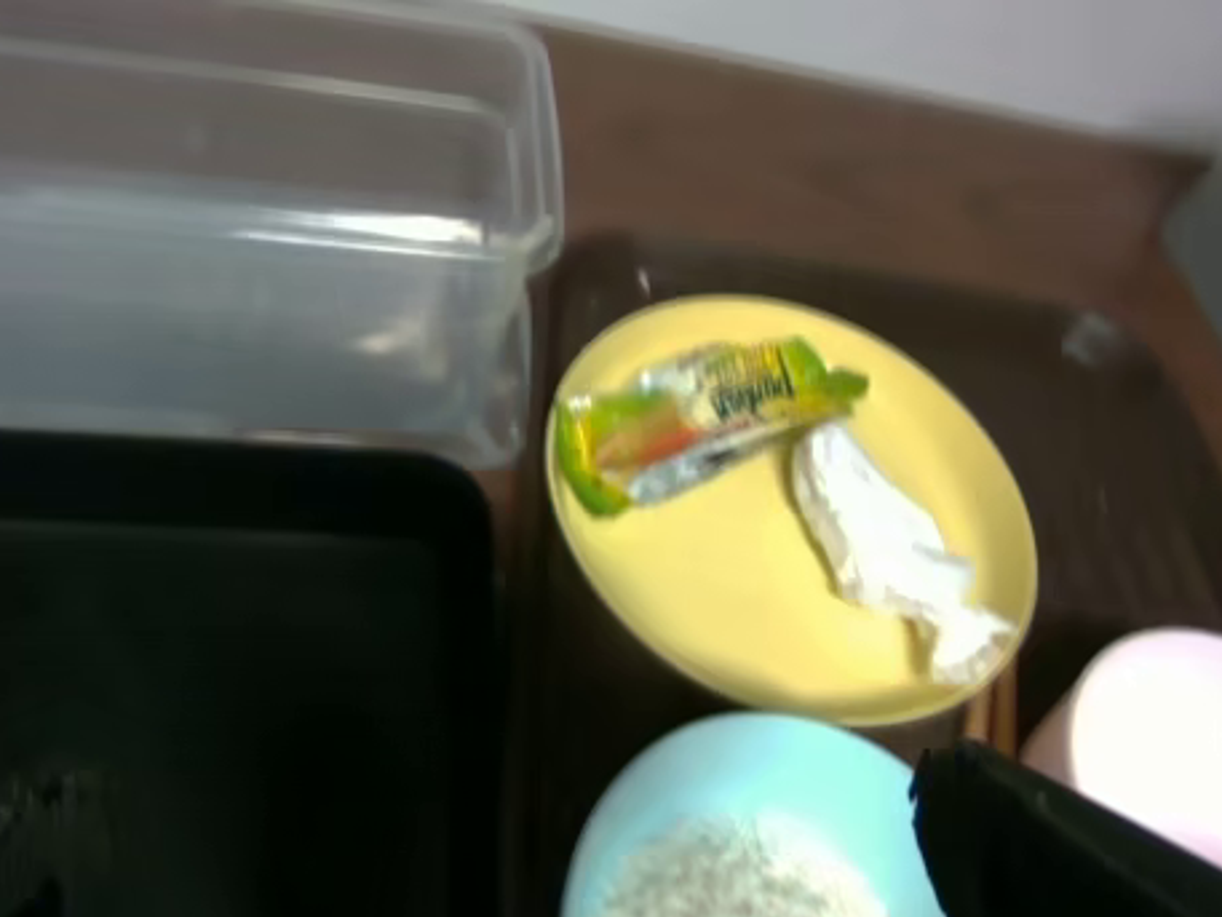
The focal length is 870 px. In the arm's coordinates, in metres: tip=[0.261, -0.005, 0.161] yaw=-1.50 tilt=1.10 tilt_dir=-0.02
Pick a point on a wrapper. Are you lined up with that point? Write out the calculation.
Wrapper: pixel (704, 415)
Going straight down, the gripper lands: below the image
Error right in the image ≈ 0.101 m
Error up in the image ≈ 0.192 m
Image right, in the arm's axes = (cos(yaw), sin(yaw)) = (cos(-1.50), sin(-1.50)) = (0.071, -0.997)
Image up, in the arm's axes = (-sin(yaw), cos(yaw)) = (0.997, 0.071)
Move = error right · image right + error up · image up = 0.101 · (0.071, -0.997) + 0.192 · (0.997, 0.071) = (0.199, -0.087) m
Target = tip + move = (0.261, -0.005) + (0.199, -0.087) = (0.460, -0.092) m
Distance to move = √(0.199² + (-0.087)²) = 0.217 m
Lined up (within 0.02 m)? 0.217 ≥ 0.02, so no
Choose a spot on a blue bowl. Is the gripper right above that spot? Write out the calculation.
Blue bowl: pixel (747, 856)
Going straight down, the gripper lands: below the image
Error right in the image ≈ 0.100 m
Error up in the image ≈ 0.034 m
Image right, in the arm's axes = (cos(yaw), sin(yaw)) = (cos(-1.50), sin(-1.50)) = (0.071, -0.997)
Image up, in the arm's axes = (-sin(yaw), cos(yaw)) = (0.997, 0.071)
Move = error right · image right + error up · image up = 0.100 · (0.071, -0.997) + 0.034 · (0.997, 0.071) = (0.041, -0.097) m
Target = tip + move = (0.261, -0.005) + (0.041, -0.097) = (0.302, -0.102) m
Distance to move = √(0.041² + (-0.097)²) = 0.105 m
Lined up (within 0.02 m)? 0.105 ≥ 0.02, so no
